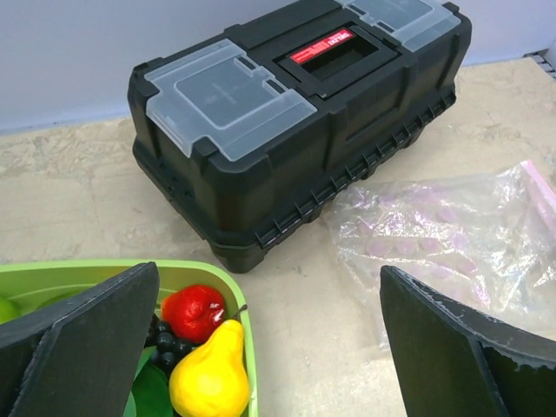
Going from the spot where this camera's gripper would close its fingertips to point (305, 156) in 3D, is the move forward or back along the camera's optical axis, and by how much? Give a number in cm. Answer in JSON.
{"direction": "forward", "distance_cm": 22.2}

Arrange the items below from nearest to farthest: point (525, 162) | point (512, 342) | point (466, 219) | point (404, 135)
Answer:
point (512, 342) → point (404, 135) → point (466, 219) → point (525, 162)

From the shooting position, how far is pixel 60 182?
546 mm

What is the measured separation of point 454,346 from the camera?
8.2cm

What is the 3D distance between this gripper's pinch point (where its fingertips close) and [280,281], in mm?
340

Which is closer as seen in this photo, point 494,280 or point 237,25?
point 237,25

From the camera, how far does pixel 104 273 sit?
406 mm

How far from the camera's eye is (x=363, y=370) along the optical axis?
429 mm

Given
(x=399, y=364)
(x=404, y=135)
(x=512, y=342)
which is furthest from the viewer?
(x=404, y=135)

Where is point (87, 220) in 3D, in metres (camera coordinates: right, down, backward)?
(-0.260, 0.016, -0.514)

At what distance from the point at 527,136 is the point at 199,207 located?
1.960ft

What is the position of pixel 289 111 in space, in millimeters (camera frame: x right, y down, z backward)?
(11, -91, -354)

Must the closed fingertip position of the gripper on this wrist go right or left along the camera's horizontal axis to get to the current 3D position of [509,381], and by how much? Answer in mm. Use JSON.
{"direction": "right", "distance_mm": 44}

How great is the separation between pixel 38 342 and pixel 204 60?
35.9 centimetres

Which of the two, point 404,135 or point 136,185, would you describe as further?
point 136,185

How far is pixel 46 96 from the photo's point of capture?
577mm

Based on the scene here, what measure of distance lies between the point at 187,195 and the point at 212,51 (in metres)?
0.153

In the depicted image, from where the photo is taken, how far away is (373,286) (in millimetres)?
484

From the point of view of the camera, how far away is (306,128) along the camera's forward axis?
13.63 inches

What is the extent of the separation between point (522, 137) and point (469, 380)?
71.0cm

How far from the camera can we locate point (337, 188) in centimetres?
42.6

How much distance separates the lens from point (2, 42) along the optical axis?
1.629 feet

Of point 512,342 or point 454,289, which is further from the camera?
point 454,289

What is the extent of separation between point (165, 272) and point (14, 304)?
173 mm

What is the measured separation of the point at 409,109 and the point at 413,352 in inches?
16.48

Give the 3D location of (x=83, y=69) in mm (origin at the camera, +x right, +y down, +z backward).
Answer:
(-287, -205, -557)

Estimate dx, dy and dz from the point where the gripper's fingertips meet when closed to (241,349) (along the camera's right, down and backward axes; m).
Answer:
(-0.029, 0.105, -0.198)
